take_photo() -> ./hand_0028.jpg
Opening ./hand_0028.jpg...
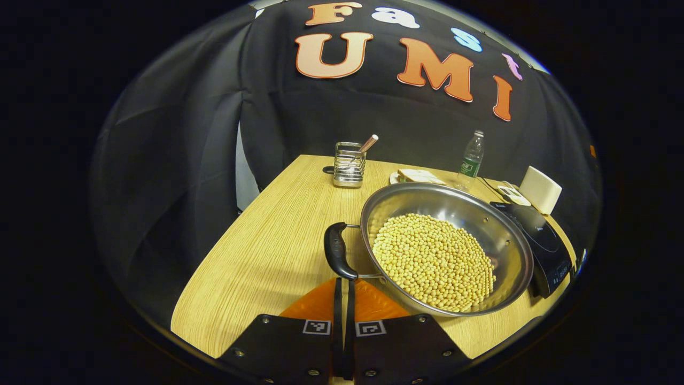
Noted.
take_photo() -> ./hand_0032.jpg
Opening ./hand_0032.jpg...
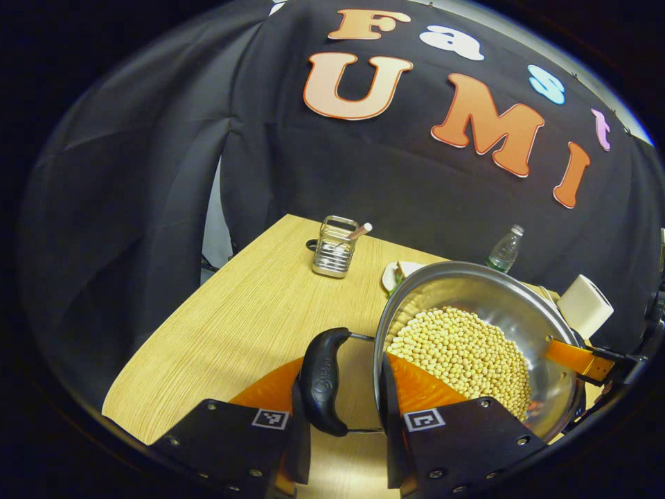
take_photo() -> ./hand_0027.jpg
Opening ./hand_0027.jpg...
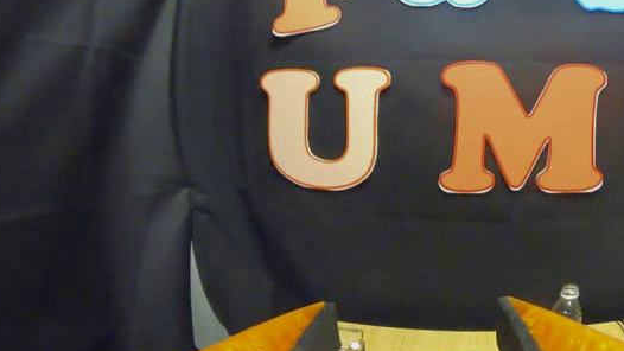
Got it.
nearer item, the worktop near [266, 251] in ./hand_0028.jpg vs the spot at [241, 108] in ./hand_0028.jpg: The worktop near [266, 251] in ./hand_0028.jpg.
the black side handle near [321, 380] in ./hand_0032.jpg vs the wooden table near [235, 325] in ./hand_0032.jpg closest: The black side handle.
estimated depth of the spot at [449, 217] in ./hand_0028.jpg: 0.30 metres.
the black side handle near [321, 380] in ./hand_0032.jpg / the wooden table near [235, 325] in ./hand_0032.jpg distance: 0.23 metres.
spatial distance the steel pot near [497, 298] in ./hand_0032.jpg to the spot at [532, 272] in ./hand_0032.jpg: 0.73 metres.
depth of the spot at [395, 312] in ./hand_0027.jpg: 0.87 metres.
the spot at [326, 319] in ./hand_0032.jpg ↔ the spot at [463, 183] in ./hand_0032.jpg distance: 0.58 metres.
